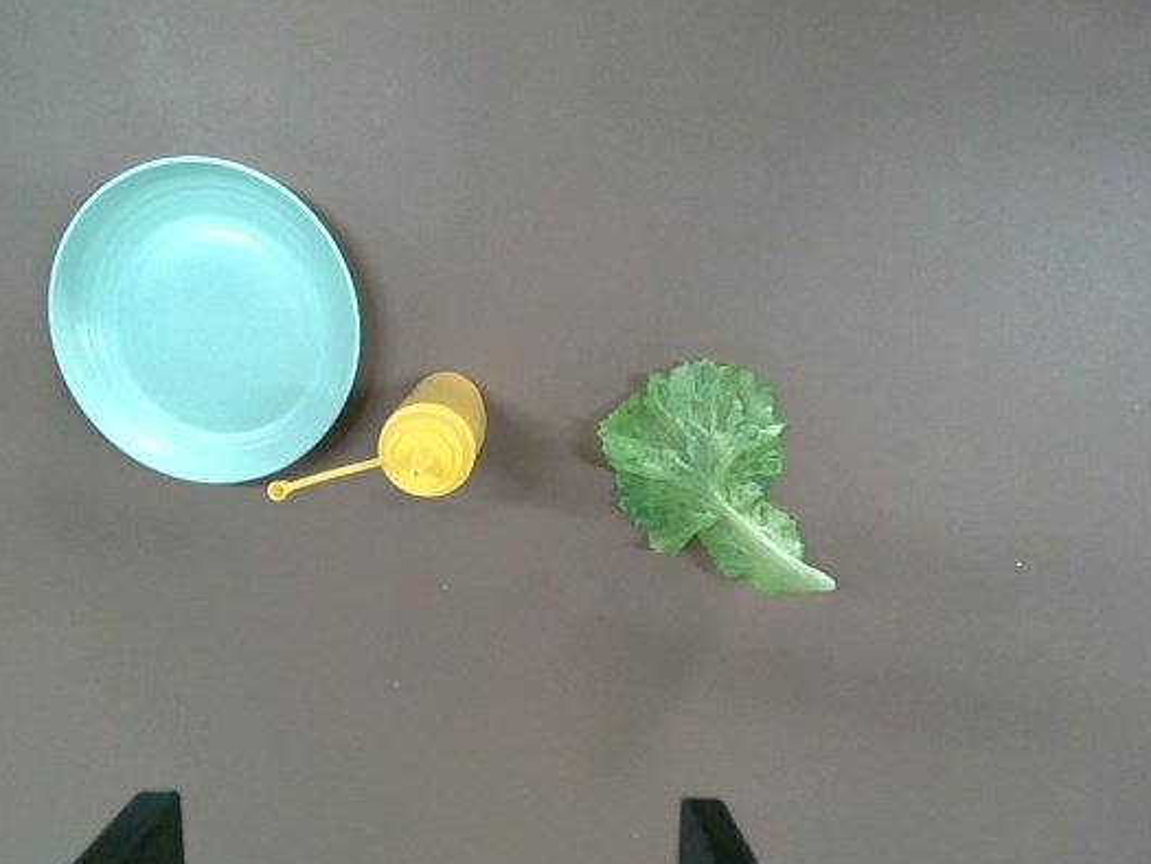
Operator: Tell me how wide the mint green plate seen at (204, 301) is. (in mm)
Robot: 196 millimeters or so.
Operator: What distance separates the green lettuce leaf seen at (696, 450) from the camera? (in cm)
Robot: The camera is 53.0 centimeters from the green lettuce leaf seen at (696, 450).
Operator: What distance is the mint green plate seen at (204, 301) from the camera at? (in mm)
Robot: That's 539 millimeters.
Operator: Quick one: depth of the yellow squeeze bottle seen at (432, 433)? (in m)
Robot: 0.409 meters.
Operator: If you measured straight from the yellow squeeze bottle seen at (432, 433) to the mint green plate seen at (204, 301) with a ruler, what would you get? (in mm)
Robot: The distance is about 224 millimeters.
